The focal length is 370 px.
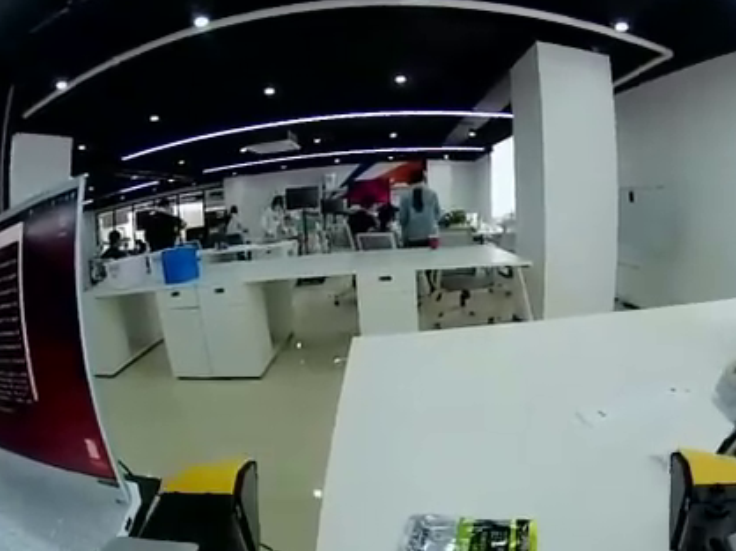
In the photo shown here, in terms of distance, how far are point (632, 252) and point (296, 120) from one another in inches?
178.12

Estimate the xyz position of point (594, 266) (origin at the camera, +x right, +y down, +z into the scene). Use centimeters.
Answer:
(180.5, -8.7, 260.5)

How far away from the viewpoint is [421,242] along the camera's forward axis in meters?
3.908

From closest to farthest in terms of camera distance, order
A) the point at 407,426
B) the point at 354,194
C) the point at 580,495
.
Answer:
1. the point at 580,495
2. the point at 407,426
3. the point at 354,194

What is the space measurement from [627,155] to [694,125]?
1.019 m

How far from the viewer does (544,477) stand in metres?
0.423

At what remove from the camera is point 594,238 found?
100.92 inches

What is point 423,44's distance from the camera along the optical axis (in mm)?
3144

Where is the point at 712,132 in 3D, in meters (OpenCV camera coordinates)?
(2.608, -1.227, 1.837)

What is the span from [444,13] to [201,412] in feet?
11.337

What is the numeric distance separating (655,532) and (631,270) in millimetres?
3729

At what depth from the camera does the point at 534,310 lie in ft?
9.406

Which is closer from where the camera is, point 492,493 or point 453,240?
point 492,493

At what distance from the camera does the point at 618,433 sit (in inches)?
18.47

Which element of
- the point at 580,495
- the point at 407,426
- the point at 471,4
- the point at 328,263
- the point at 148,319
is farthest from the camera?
the point at 148,319

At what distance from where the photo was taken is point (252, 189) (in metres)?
5.716

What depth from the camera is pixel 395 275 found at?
2456mm

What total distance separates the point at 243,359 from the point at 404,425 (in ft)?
7.382

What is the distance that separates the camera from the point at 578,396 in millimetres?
617

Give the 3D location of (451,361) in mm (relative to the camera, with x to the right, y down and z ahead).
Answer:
(202, 213, 884)

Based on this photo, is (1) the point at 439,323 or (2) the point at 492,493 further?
(1) the point at 439,323

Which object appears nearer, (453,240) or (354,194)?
(453,240)

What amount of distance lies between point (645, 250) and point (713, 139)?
4.502ft
